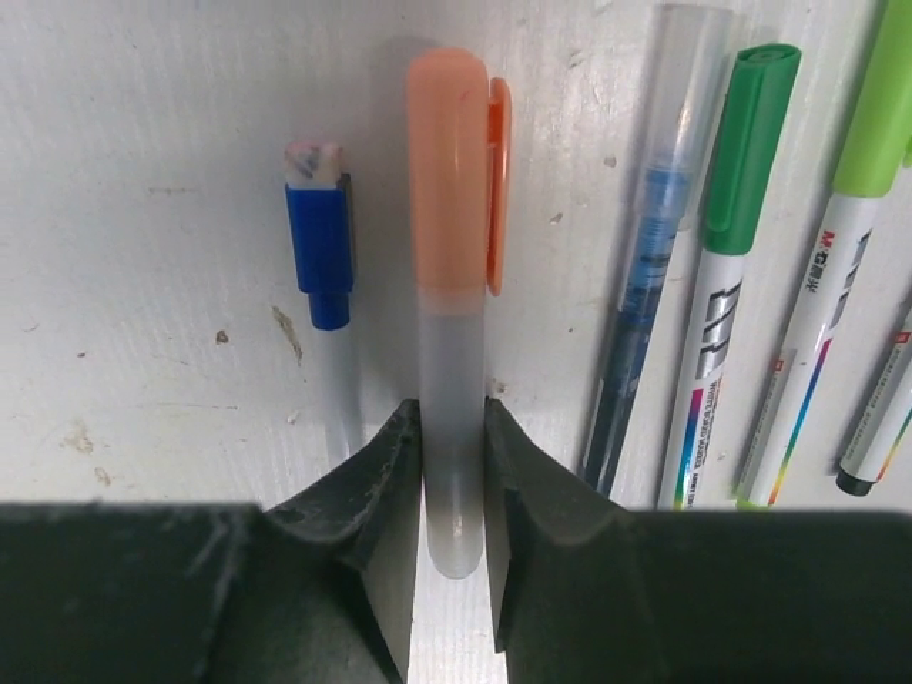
> Which is closest to the camera between the blue cap located at column 318, row 213 and the orange cap located at column 458, row 110?
the orange cap
> depth of the pen located at column 764, row 71
0.106 meters
> Longest side of the orange cap located at column 458, row 110 — how long?
0.041 meters
